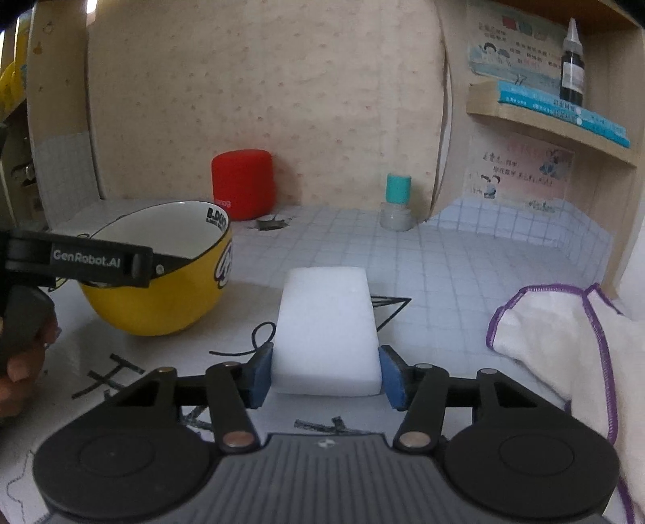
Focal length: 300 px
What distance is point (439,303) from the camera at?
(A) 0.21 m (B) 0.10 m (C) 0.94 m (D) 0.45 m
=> A
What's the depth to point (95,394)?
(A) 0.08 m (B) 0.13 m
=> B
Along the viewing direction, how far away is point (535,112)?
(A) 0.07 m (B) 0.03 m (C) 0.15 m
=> C
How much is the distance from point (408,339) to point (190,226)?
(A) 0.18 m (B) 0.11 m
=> A
